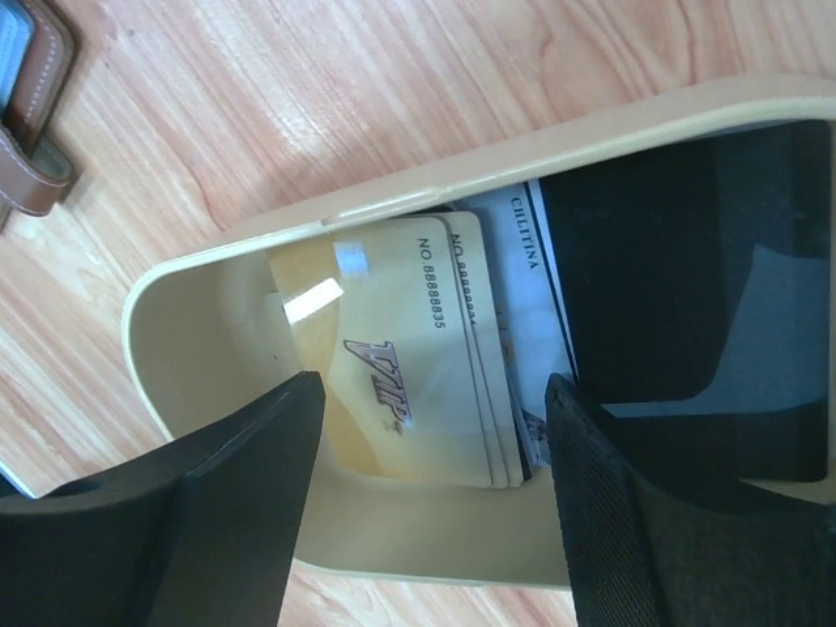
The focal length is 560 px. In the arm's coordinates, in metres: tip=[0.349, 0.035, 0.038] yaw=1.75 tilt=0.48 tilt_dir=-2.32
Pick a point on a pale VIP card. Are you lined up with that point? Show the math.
Pale VIP card: pixel (469, 251)
Spot straight below the gripper: (433, 375)
Offset right in the image ≈ 0.010 m
Offset up in the image ≈ 0.037 m
Image right, in the arm's axes = (cos(yaw), sin(yaw)) = (cos(1.75), sin(1.75)) = (-0.178, 0.984)
Image up, in the arm's axes = (-sin(yaw), cos(yaw)) = (-0.984, -0.178)
Move = offset right · image right + offset up · image up = 0.010 · (-0.178, 0.984) + 0.037 · (-0.984, -0.178) = (-0.038, 0.003) m
Goal = tip + move = (0.349, 0.035) + (-0.038, 0.003) = (0.311, 0.038) m
Distance to move = √((-0.038)² + 0.003²) = 0.038 m
Lined up (within 0.02 m)? 0.038 ≥ 0.02, so no
